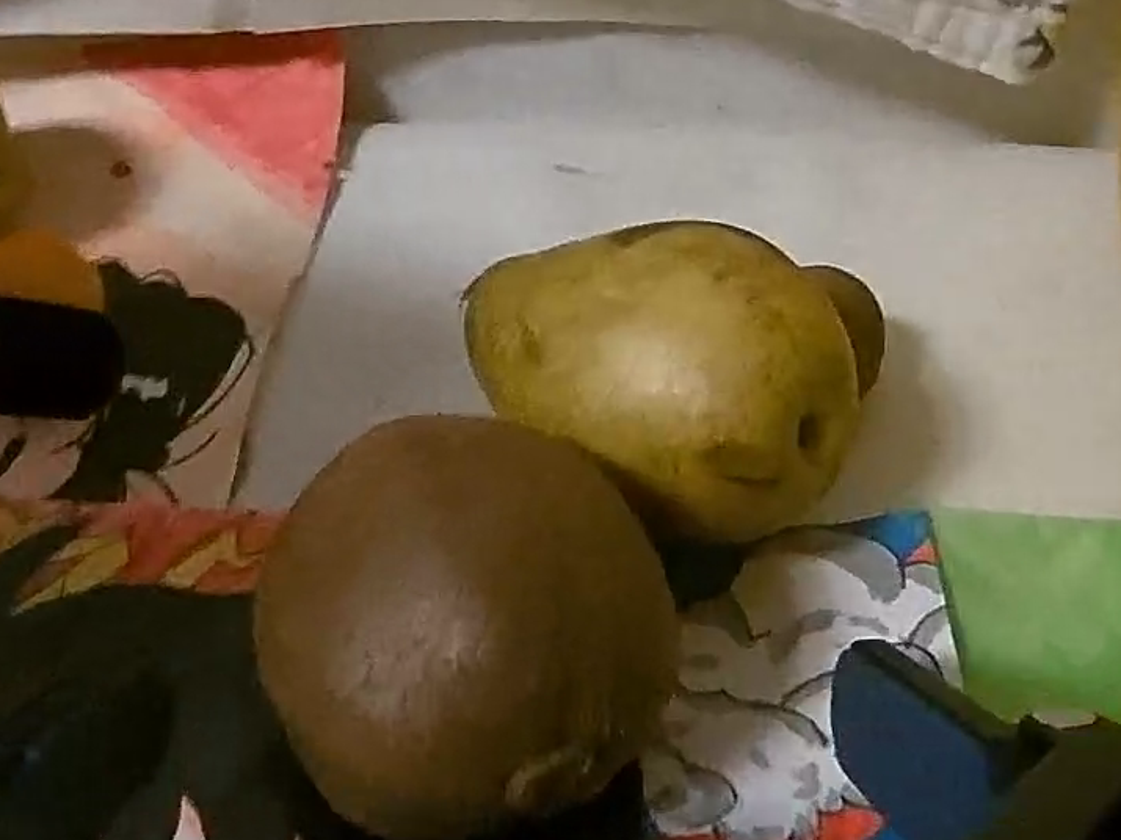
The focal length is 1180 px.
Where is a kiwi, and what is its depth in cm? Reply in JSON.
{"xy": [469, 641], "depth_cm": 13.8}
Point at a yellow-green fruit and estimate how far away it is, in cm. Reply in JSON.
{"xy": [678, 351], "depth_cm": 17.1}
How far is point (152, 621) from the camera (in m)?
0.19
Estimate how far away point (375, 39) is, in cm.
31.0
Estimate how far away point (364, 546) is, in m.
0.15
